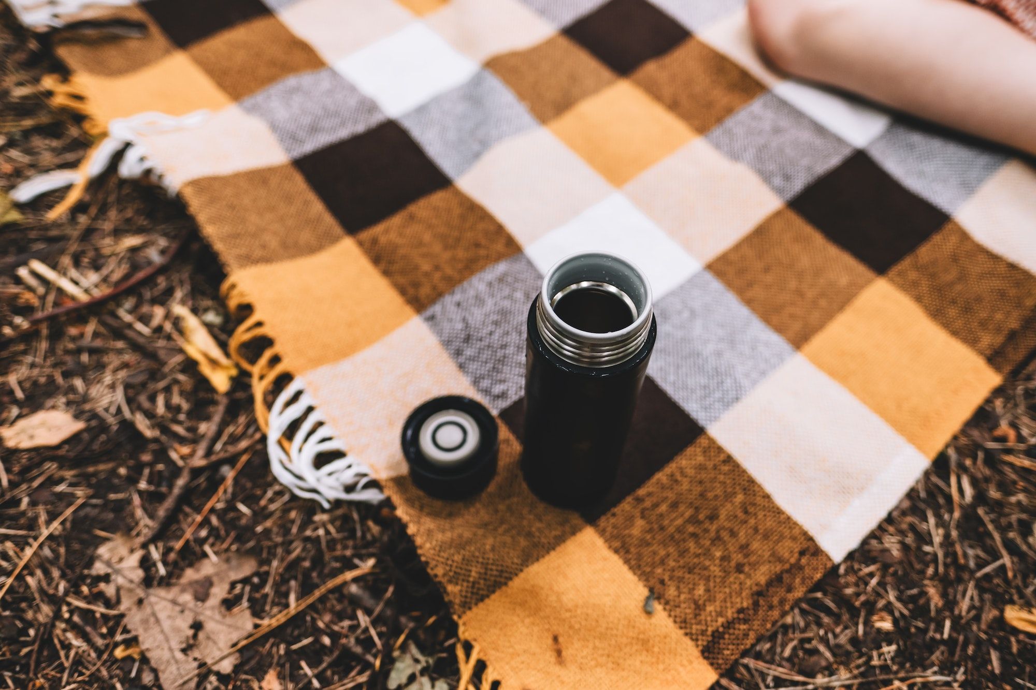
(1) Tell me the width of the white ring on cap at pixel (448, 437) in the real world.
Solution: My estimate is 1.5 inches.
(2) will need to grip the black thermos, how wide is it
Solution: Around 2.3 inches across.
(3) Does the black thermos cap at pixel (450, 446) measure less than 4 inches from side to side?
Solution: yes
(4) Between the white ring on cap at pixel (448, 437) and the black thermos, which is further from where the shot was taken?
Solution: Probably the white ring on cap.
